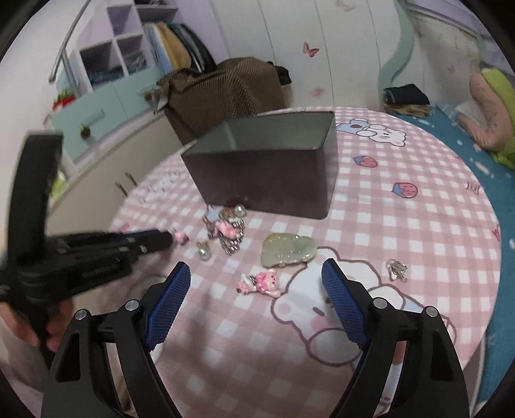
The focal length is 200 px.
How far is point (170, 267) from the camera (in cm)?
17.7
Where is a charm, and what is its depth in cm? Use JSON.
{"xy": [265, 282], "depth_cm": 13.8}
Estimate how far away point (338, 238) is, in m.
0.15
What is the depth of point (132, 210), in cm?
28.6
